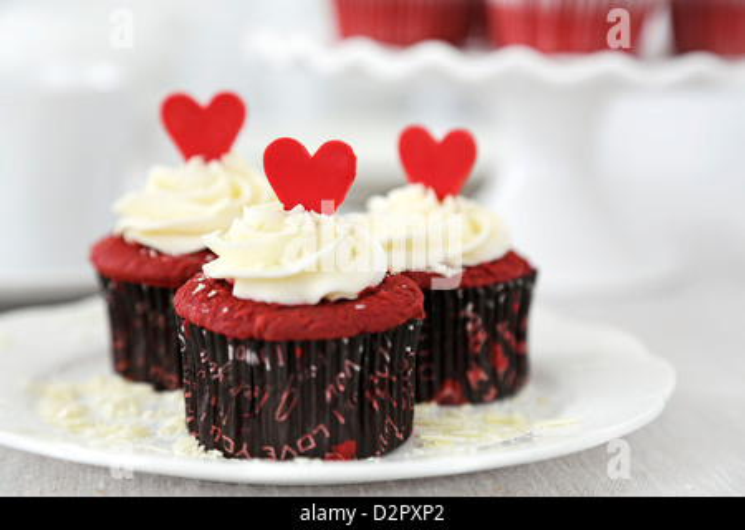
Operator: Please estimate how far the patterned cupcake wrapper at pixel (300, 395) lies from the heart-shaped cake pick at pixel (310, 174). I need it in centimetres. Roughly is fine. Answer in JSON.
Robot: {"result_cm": 6}
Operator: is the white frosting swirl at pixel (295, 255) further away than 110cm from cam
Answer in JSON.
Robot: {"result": false}
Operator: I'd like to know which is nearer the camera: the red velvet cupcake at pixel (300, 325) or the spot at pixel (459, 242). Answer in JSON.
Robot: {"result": "red velvet cupcake at pixel (300, 325)"}
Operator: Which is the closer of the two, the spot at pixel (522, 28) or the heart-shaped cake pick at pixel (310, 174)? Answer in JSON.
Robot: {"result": "heart-shaped cake pick at pixel (310, 174)"}
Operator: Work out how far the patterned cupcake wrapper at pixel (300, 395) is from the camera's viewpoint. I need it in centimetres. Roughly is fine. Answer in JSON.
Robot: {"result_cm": 45}
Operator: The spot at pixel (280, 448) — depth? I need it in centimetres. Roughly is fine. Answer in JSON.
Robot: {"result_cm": 45}
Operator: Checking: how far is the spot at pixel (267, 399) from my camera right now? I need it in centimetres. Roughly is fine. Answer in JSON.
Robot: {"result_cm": 45}
